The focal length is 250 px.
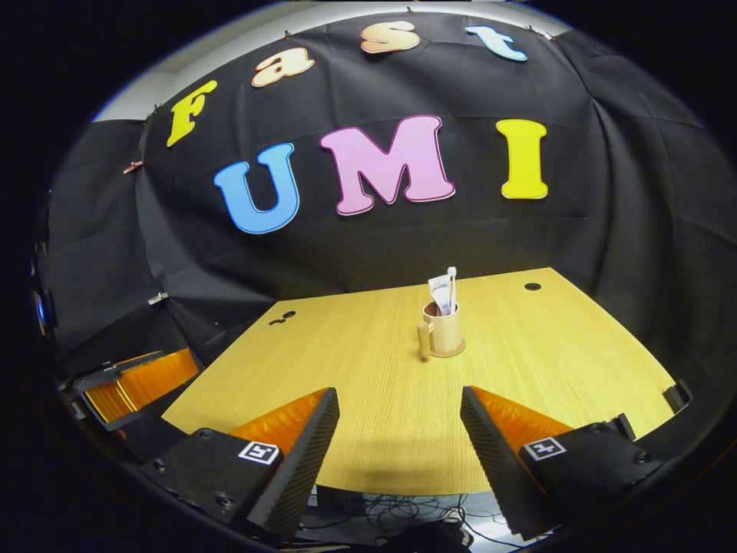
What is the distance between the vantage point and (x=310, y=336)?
0.68 m

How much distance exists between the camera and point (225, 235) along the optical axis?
0.82 metres

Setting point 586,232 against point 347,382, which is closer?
point 347,382

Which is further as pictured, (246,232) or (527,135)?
(246,232)

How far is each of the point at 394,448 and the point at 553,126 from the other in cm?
101.3

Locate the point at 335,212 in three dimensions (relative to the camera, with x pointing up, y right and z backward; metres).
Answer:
(0.225, -0.105, -0.737)

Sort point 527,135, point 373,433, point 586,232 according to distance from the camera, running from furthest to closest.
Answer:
point 586,232 → point 527,135 → point 373,433

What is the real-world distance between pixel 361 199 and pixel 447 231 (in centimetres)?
28.6

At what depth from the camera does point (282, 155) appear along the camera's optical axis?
0.65 meters

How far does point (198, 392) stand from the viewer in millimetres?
482

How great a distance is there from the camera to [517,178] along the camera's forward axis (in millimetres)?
596

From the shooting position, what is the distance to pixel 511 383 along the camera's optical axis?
0.33 m

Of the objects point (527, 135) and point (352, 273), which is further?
point (352, 273)

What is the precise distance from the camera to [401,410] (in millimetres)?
353

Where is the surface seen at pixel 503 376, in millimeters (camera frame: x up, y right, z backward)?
(-202, 236, -357)

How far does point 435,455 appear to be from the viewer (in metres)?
0.25

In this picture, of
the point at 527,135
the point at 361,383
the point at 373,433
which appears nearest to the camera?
the point at 373,433

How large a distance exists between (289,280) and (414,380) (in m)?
0.67

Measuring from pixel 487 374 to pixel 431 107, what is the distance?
2.561 feet

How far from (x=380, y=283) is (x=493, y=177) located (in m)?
0.56

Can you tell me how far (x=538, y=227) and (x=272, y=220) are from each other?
88.1 cm

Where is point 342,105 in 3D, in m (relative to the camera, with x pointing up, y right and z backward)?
(0.573, -0.092, -0.562)

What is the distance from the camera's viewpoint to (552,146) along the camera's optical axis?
1.661 ft
